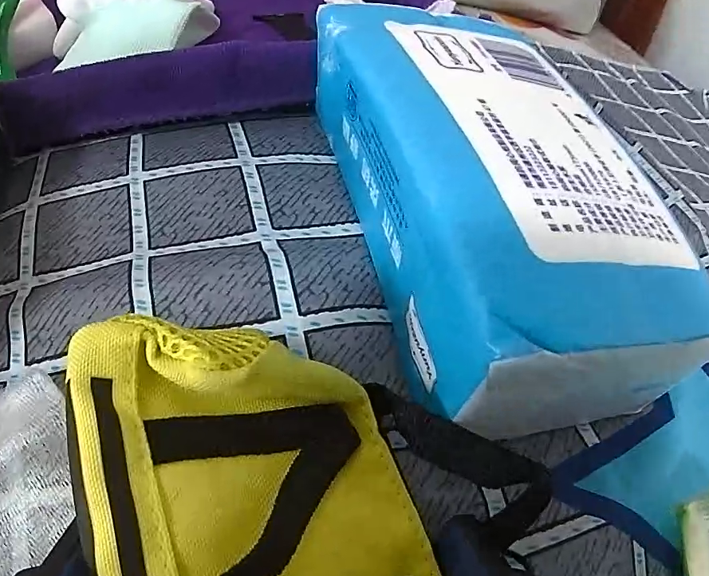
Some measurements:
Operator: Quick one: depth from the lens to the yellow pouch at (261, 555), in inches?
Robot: 3.3
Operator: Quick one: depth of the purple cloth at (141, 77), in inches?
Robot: 6.8
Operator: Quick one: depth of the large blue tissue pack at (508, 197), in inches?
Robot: 4.2
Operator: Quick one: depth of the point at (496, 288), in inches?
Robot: 3.6
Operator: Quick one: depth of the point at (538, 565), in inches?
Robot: 4.3
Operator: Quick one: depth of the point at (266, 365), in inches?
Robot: 4.0
